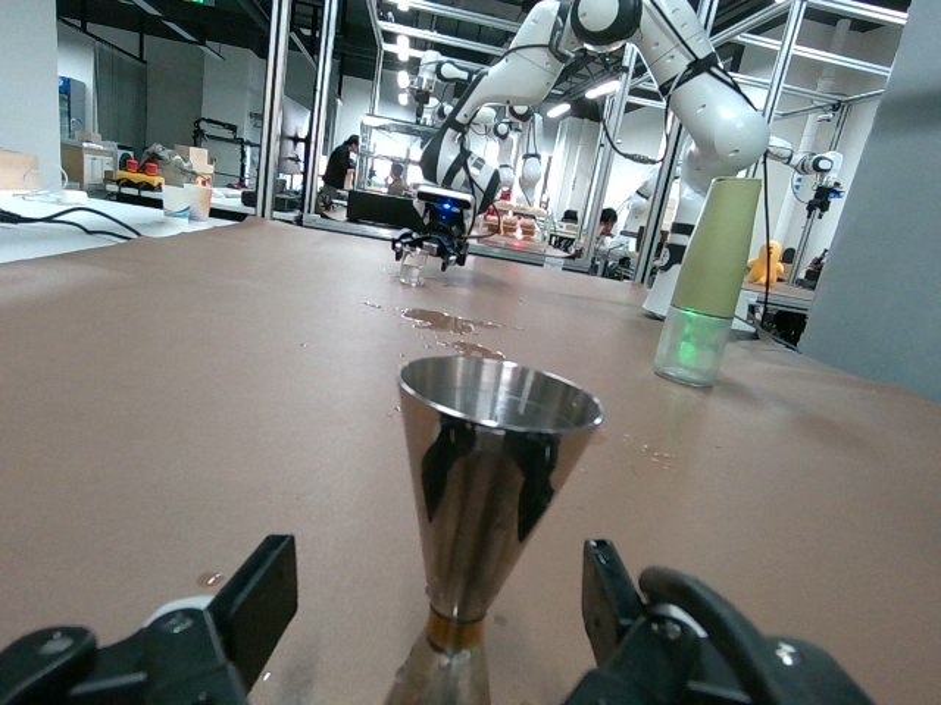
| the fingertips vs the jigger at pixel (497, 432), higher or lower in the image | lower |
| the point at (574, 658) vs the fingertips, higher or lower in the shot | lower |
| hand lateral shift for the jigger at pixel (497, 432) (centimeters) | right by 1.5 |
